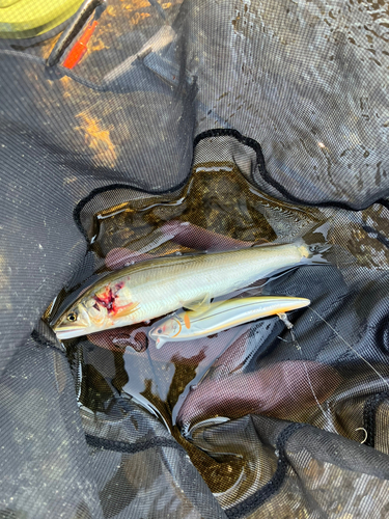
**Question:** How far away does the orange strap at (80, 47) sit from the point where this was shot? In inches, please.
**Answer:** The estimated depth of the orange strap at (80, 47) from the camera is 13.8in.

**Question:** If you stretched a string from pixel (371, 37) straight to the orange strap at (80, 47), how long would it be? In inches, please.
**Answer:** The distance separating pixel (371, 37) and the orange strap at (80, 47) is roughly 9.4in.

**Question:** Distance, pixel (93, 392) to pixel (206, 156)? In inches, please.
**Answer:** A straight line from pixel (93, 392) to pixel (206, 156) would be 10.5in long.

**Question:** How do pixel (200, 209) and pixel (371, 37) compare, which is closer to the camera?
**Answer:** Comparing pixel (200, 209) with pixel (371, 37), the nearer to the camera is pixel (371, 37).

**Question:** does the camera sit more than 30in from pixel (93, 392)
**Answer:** No.

